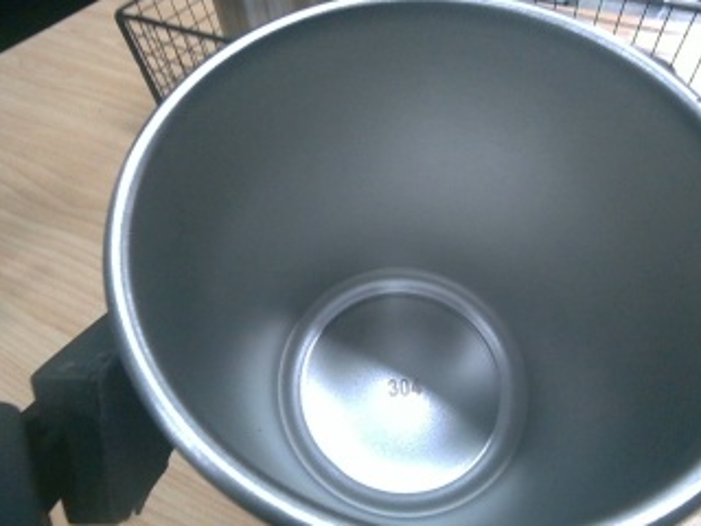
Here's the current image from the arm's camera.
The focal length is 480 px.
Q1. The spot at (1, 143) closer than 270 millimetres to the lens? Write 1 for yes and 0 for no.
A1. 0

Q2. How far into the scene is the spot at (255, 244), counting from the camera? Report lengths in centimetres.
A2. 10 centimetres

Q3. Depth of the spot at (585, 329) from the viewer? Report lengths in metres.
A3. 0.09 metres

